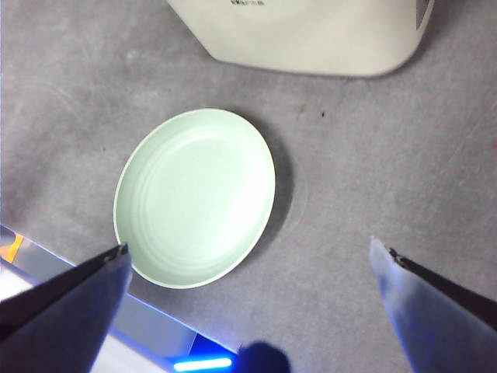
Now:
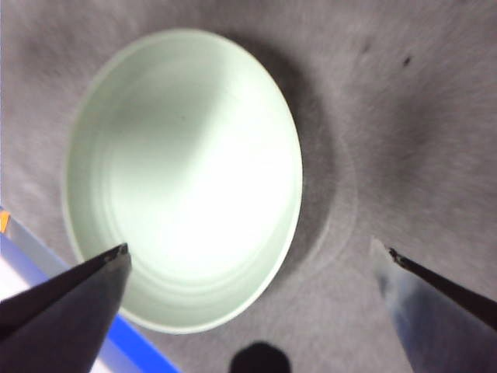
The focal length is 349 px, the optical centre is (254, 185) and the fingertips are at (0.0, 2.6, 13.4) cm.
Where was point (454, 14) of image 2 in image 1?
[342, 89]
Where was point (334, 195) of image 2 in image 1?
[293, 187]
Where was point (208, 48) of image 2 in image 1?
[215, 117]
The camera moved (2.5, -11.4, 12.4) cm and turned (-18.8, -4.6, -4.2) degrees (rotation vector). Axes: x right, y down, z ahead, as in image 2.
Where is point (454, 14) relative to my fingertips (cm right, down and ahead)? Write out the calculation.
Match in image 1: (342, 89)
Lens distortion: small
With the camera's turn undone = (342, 89) rotated by (18.8, 4.6, 4.2) degrees = (403, -47)
Parallax in y = -47 - 14 = -61 px
Pixels from centre = -47 - 185 = -232 px
Depth = (focal length × move down - pixels from centre × move ahead) / parallax = (349 × (-11.4) - (-232) × 12.4) / (-61) = (-3978.6 - (-2876.8)) / (-61) = -1101.8 / (-61) = 18.1 cm
Right of the camera = (x - centre x) × depth / focal length = (454 - 254) × 18.1 / 349 = 10.4 cm
Down from the camera = (y - centre y) × depth / focal length = (14 - 185) × 18.1 / 349 = -8.9 cm
From the fingertips = (right, down, depth) - fingertips = (10.4, -8.9, 18.1) - (0.0, 2.6, 13.4) = (10.4, -11.5, 4.7) cm
If I closed now, would that point be between the fingertips? no
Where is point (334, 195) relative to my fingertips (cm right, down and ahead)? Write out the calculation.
Match in image 1: (293, 187)
Lens distortion: small
With the camera's turn undone = (293, 187) rotated by (18.8, 4.6, 4.2) degrees = (329, 72)
Parallax in y = 72 - 195 = -123 px
Pixels from centre = 72 - 185 = -113 px
Depth = (focal length × move down - pixels from centre × move ahead) / parallax = (349 × (-11.4) - (-113) × 12.4) / (-123) = (-3978.6 - (-1401.2)) / (-123) = -2577.4 / (-123) = 21.0 cm
Right of the camera = (x - centre x) × depth / focal length = (334 - 254) × 21.0 / 349 = 4.8 cm
Down from the camera = (y - centre y) × depth / focal length = (195 - 185) × 21.0 / 349 = 0.6 cm
From the fingertips = (right, down, depth) - fingertips = (4.8, 0.6, 21.0) - (0.0, 2.6, 13.4) = (4.8, -2.0, 7.6) cm
If I closed now, would that point be between the fingertips? no
